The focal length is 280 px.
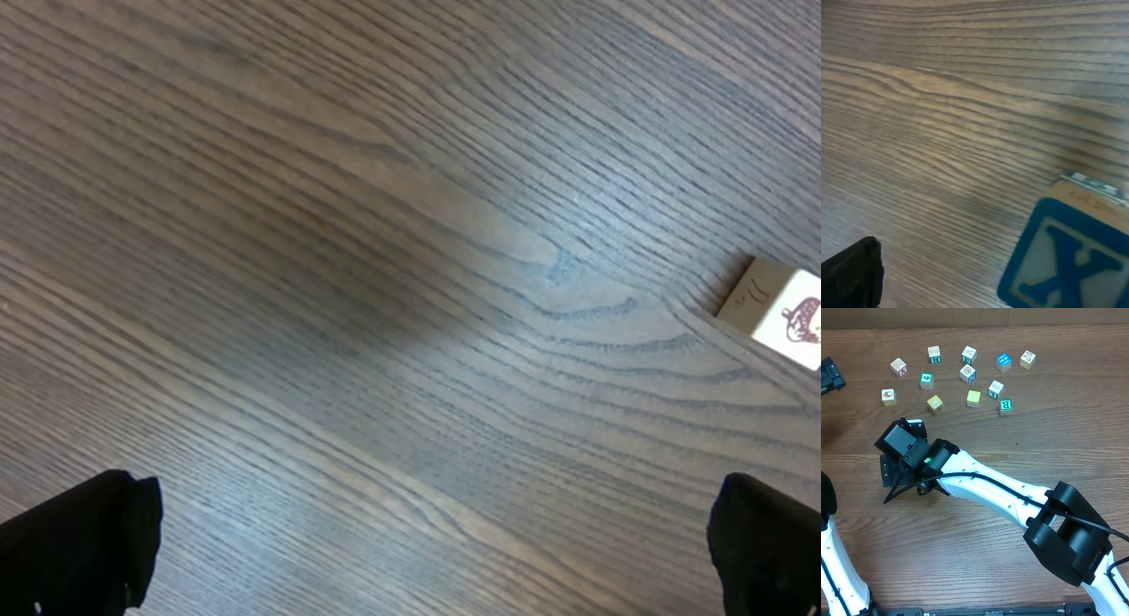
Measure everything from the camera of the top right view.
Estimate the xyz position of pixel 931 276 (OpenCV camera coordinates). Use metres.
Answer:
(-0.028, 0.081, 0.189)

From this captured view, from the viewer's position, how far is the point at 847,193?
220 millimetres

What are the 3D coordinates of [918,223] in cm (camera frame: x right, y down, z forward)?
(-3.8, 4.7, 19.3)

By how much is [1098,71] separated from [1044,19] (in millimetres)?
43

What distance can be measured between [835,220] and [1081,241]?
210mm

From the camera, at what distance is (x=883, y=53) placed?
0.659 ft

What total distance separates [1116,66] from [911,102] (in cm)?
12.9

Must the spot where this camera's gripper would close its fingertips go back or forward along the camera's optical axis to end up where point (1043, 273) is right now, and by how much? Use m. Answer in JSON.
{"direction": "back", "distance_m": 0.025}

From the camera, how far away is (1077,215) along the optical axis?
0.068m

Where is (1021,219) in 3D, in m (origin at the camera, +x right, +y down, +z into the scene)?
(0.028, 0.038, 0.161)

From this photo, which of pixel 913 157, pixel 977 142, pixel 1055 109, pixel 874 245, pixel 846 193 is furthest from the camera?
pixel 846 193

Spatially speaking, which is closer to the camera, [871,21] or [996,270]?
[996,270]

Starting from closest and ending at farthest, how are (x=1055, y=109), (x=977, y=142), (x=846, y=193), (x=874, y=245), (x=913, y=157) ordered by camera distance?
(x=874, y=245), (x=1055, y=109), (x=977, y=142), (x=913, y=157), (x=846, y=193)

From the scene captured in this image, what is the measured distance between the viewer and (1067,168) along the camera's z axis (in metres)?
0.148

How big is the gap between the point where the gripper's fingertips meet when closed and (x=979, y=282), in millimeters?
92

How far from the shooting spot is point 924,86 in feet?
0.613

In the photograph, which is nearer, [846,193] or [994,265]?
[994,265]

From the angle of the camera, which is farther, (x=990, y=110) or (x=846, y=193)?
(x=846, y=193)

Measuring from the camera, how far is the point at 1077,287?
0.066m

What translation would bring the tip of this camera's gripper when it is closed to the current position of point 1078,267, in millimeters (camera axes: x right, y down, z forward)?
(15, -6, -28)

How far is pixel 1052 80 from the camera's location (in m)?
0.151

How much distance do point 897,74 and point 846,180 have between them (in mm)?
89

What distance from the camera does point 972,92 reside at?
6.77 inches

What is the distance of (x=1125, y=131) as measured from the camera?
13.5 centimetres

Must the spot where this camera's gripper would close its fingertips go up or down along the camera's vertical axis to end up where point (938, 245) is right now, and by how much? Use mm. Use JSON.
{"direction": "down", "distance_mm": 25}

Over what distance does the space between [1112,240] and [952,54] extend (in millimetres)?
149

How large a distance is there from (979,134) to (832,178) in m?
0.128
